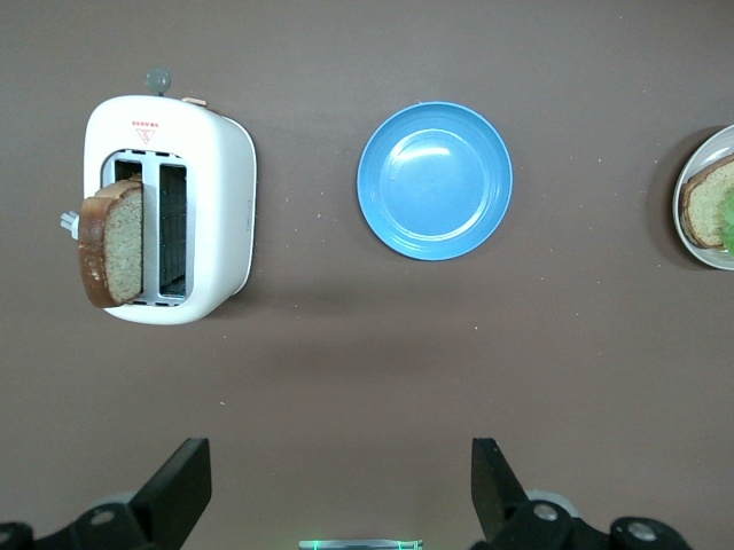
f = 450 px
1. The toaster at (192, 154) stays where it is. Does the blue plate at (434, 174) need to be moved left or right to reach it?
Left
2. I need to know whether the blue plate at (434, 174) is too wide for fingers that open to 9 cm. Is it? (yes/no)
Yes
3. From the camera's view, to reach the blue plate at (434, 174), which way must the top bread slice at (110, 218) travel horizontally?
Right
4. To end up at the top bread slice at (110, 218), does the blue plate at (434, 174) have to move farther from the camera or closer to it?
Closer
